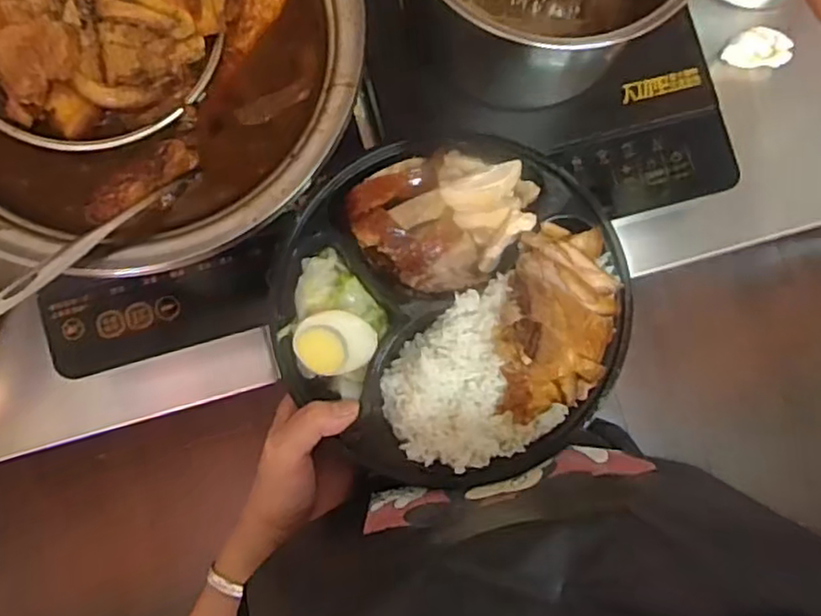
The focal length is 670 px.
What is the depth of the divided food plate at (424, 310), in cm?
39.5
